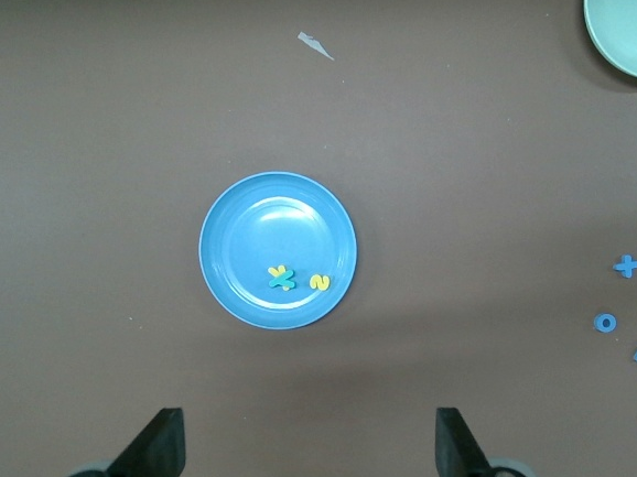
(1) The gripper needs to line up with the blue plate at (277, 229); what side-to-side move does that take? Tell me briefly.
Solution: Best guess: 6.9 cm to the left.
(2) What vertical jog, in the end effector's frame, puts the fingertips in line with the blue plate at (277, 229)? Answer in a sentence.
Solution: Moving 6.2 cm up aligns it.
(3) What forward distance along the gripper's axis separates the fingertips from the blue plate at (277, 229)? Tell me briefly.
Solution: Something like 39.1 cm.
